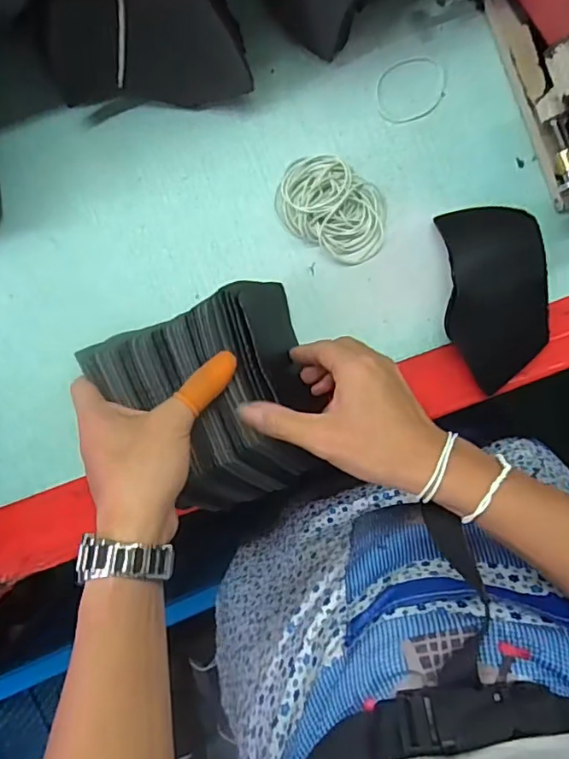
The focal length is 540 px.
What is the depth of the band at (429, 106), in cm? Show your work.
Edges: (375, 91), (445, 91)
Real span ≈ 5.6 cm
Apparent span = 445 - 375 = 70 px
Distance from the camera = focal length · real span / apparent span = 540 · 5.6 / 70 = 43.2 cm
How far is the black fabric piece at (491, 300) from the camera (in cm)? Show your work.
Edges: (476, 207), (493, 394)
Real span ≈ 15.0 cm
Apparent span = √((493 - 476)² + (394 - 207)²) = 188 px
Distance from the camera = focal length · real span / apparent span = 540 · 15.0 / 188 = 43.1 cm
